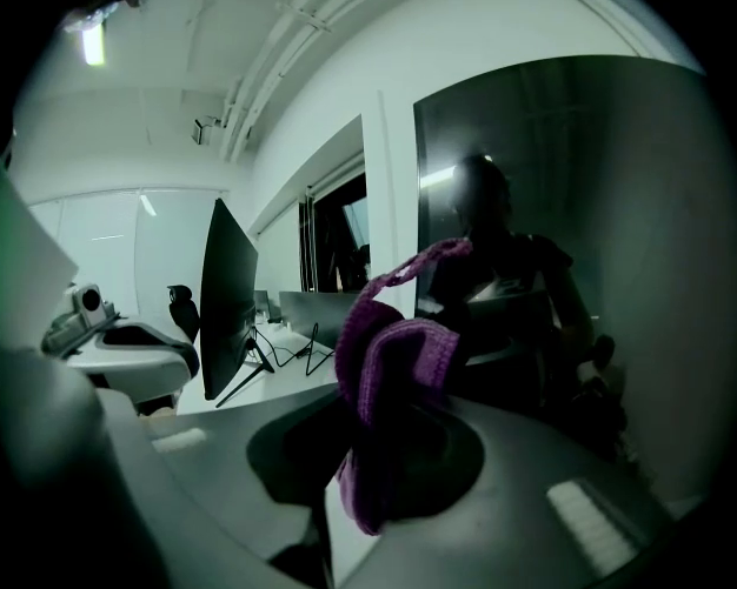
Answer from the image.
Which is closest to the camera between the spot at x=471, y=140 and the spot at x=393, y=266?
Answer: Looks like the spot at x=471, y=140.
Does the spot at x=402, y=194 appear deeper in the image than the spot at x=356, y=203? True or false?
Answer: false
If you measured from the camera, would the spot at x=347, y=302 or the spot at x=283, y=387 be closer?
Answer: The spot at x=283, y=387 is nearer the lens.
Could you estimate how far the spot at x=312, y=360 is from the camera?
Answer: Somewhere near 66.6cm.
